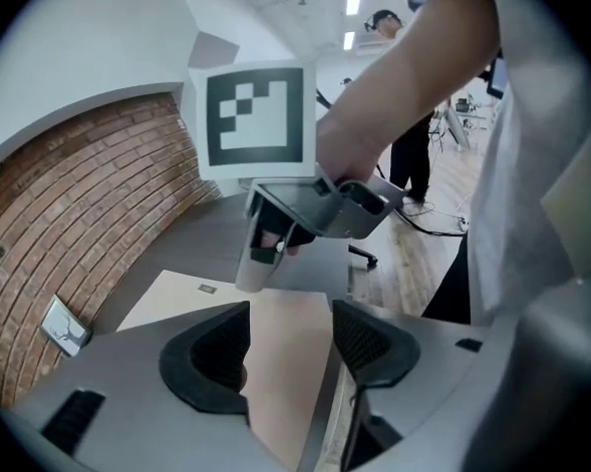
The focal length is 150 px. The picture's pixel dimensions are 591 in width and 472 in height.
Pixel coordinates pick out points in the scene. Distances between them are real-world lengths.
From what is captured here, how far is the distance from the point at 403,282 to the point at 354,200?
972mm

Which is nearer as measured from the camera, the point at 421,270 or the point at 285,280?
the point at 285,280

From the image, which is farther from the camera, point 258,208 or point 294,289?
point 294,289

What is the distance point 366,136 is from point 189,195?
0.904 metres

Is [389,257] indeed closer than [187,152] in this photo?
No

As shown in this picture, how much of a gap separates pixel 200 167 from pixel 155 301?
0.245 metres

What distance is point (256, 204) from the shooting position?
109 millimetres

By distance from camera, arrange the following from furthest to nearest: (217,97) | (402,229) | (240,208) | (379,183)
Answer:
(402,229)
(240,208)
(379,183)
(217,97)

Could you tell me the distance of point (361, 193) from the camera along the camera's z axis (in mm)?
130

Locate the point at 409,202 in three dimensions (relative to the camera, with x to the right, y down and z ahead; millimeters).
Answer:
(1162, -327, 1314)

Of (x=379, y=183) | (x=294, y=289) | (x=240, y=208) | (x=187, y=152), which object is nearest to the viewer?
(x=379, y=183)

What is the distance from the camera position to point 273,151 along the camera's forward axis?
0.281 feet

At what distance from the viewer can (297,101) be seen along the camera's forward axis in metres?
0.072

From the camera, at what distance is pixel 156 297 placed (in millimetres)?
187

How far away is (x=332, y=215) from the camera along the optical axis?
10.9cm

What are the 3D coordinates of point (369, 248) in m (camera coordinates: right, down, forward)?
(0.555, 0.092, 1.071)

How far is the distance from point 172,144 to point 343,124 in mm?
932

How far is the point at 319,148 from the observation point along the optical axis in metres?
0.113

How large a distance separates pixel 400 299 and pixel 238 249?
0.918 m

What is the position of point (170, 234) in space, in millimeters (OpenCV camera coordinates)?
(-524, -1, 519)

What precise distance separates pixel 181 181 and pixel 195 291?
77.8 centimetres

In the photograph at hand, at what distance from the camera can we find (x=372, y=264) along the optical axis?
3.177 feet

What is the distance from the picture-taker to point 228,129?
0.077m
